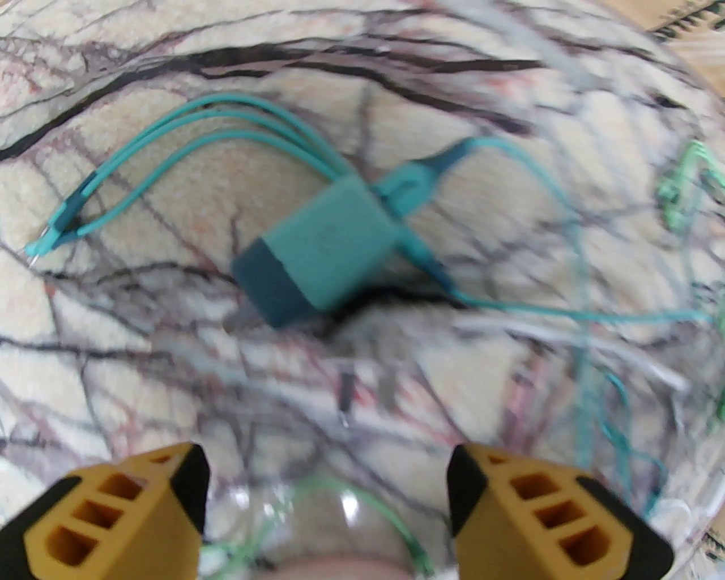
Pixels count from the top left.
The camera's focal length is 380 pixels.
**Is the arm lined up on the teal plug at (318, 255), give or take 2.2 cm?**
No

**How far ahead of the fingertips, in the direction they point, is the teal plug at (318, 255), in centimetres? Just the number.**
4

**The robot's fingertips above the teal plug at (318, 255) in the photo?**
No

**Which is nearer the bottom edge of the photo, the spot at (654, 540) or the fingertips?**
The spot at (654, 540)

